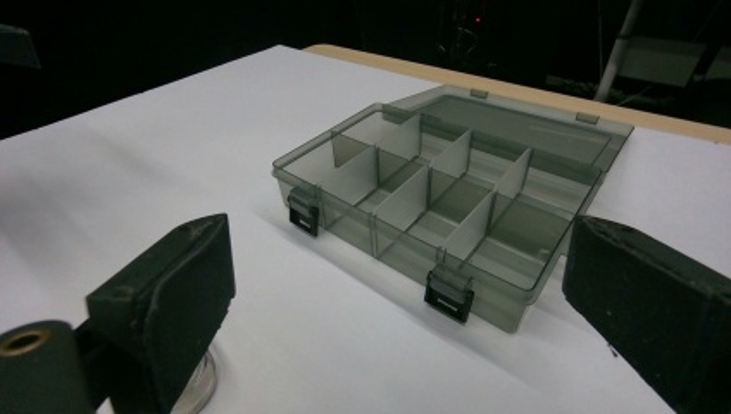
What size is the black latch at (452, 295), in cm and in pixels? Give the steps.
True size ≈ 2.7 cm
Endpoints: (426, 284), (472, 304)
Apparent size = sqrt((472 - 426)^2 + (304 - 284)^2) = 50 px
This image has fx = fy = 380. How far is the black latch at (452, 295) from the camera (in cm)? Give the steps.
Distance from the camera = focal length * true size / apparent size = 380 * 2.7 / 50 = 20.5 cm
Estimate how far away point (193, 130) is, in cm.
41.7
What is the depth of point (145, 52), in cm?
78.7
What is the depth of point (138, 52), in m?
0.78
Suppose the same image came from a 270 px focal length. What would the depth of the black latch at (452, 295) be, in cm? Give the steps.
Distance from the camera = focal length * true size / apparent size = 270 * 2.7 / 50 = 14.6 cm
